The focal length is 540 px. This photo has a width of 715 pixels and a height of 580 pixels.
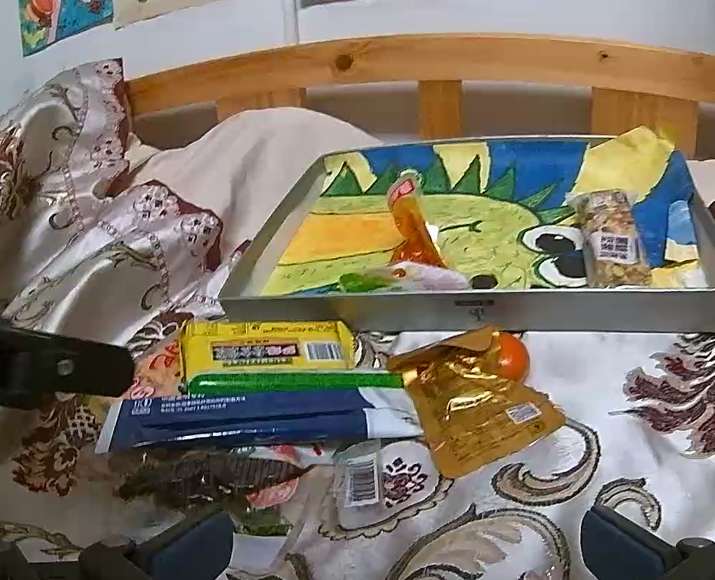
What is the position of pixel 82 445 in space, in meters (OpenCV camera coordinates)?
(-0.169, 0.087, 0.288)

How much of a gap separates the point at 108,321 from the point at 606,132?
0.52m

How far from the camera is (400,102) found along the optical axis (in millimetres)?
598

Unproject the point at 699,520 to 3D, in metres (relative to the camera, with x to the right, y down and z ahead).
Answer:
(0.130, 0.083, 0.161)

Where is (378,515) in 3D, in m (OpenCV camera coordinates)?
(0.008, 0.093, 0.209)

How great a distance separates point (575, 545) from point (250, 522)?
0.13 metres

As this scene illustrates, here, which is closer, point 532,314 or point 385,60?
point 532,314

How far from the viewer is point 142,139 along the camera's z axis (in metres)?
0.72

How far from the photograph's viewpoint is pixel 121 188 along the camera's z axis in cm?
56.6

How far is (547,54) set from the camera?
51.0 centimetres

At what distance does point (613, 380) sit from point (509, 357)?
0.202 ft

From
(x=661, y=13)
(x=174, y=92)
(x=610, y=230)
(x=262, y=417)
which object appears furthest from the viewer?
(x=174, y=92)

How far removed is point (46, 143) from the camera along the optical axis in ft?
1.74

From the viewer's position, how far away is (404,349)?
34.3 cm

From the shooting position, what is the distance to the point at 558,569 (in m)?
0.16

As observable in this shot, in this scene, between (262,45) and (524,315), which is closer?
(524,315)

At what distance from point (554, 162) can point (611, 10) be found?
0.23 metres

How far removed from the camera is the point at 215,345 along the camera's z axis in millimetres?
316

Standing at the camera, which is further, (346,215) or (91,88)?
(91,88)

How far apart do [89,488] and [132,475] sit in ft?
0.16

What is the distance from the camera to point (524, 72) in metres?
0.53

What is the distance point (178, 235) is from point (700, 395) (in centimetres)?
41.7

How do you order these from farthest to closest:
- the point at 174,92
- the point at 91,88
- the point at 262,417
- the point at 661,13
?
the point at 174,92 > the point at 91,88 > the point at 661,13 > the point at 262,417
